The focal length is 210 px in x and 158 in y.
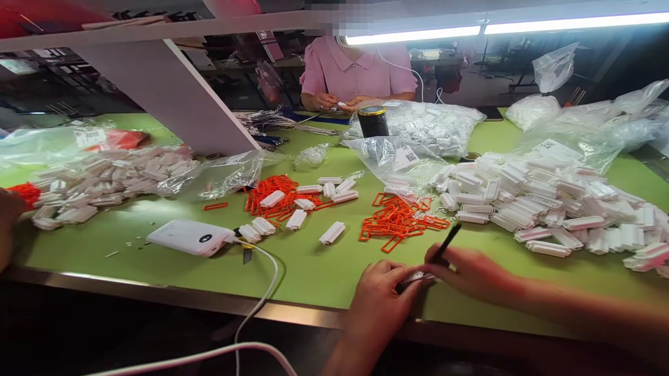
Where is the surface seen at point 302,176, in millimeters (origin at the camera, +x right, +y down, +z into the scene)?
(-80, -39, 614)

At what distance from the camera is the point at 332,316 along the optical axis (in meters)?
0.297

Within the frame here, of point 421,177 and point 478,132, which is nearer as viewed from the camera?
point 421,177

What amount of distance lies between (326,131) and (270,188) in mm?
388

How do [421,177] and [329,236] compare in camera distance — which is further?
[421,177]

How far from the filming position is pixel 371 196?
0.459 m

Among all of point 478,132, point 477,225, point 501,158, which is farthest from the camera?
point 478,132

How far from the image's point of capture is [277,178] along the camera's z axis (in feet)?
1.947

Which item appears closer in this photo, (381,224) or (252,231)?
(381,224)

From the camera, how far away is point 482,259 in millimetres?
201

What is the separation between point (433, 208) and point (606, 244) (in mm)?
277

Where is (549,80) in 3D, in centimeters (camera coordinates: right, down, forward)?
(61.6, -42.8, 49.4)

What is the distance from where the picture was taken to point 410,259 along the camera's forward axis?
12.09 inches

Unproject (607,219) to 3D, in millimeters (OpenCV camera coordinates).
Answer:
(440, 65, 228)

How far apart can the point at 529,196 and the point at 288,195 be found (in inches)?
19.71

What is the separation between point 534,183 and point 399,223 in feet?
0.862

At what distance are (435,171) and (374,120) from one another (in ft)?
0.690

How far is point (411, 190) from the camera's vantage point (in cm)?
39.6

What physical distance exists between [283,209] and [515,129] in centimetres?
76.9

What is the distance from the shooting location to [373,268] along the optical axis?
278 mm

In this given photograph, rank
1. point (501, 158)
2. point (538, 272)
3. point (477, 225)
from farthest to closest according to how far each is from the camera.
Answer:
point (501, 158) → point (477, 225) → point (538, 272)

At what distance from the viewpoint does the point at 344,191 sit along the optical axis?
0.479m

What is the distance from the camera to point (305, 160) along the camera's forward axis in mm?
605
